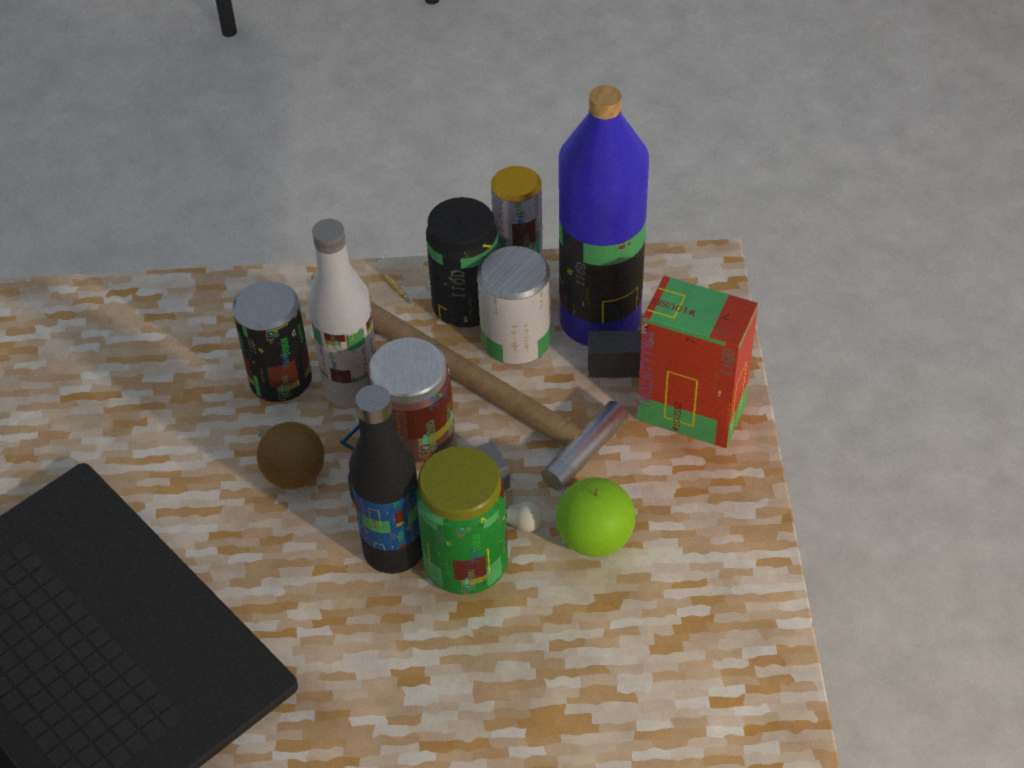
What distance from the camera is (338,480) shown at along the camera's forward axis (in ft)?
5.602

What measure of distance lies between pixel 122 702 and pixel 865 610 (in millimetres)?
1147

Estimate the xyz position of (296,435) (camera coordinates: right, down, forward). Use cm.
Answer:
(-21.0, 5.0, 166.2)

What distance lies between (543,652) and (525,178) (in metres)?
0.506

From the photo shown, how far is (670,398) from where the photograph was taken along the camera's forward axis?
169.7 centimetres

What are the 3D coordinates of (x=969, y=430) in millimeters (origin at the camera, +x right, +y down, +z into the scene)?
(675, 69, 2519)

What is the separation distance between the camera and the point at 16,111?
3.019 meters

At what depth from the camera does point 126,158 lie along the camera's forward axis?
2935mm

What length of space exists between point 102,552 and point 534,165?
4.691 feet

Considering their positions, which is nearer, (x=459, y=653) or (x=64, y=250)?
(x=459, y=653)

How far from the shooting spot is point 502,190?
69.78 inches

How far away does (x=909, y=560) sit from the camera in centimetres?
237.8

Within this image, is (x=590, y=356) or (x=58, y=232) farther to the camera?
(x=58, y=232)

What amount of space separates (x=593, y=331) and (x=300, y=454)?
0.334 meters

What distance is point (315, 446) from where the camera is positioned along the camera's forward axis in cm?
166.9

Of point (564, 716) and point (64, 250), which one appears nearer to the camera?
point (564, 716)

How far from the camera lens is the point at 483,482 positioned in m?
1.533
